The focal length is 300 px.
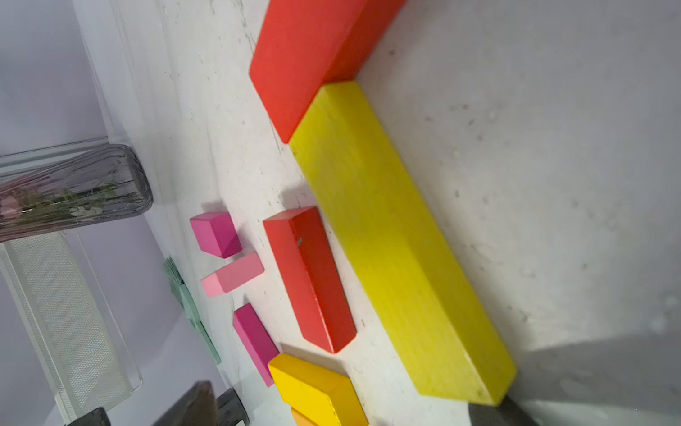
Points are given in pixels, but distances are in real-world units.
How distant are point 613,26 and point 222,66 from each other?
0.15 m

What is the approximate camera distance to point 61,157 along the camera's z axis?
63.7cm

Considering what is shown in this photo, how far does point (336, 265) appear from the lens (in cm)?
13.4

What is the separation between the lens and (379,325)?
0.12 metres

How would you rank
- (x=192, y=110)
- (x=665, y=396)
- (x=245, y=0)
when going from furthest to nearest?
(x=192, y=110) > (x=245, y=0) > (x=665, y=396)

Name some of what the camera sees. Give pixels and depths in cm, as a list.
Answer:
- long yellow block [400, 248]: 8.0 cm

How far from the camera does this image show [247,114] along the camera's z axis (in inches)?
5.93

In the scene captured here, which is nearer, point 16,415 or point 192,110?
point 192,110

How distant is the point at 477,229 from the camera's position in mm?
78

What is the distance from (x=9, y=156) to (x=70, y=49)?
287mm

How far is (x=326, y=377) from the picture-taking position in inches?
6.68

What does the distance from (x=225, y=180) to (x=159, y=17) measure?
102mm

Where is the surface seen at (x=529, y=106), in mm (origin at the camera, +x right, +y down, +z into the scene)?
(38, -20, 61)

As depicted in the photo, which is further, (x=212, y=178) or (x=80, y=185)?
(x=80, y=185)

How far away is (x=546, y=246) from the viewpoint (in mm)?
67

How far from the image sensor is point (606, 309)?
0.06 metres

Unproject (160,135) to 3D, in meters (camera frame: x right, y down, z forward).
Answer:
(-0.176, -0.070, 0.299)

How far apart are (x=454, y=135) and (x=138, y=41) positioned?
277 mm
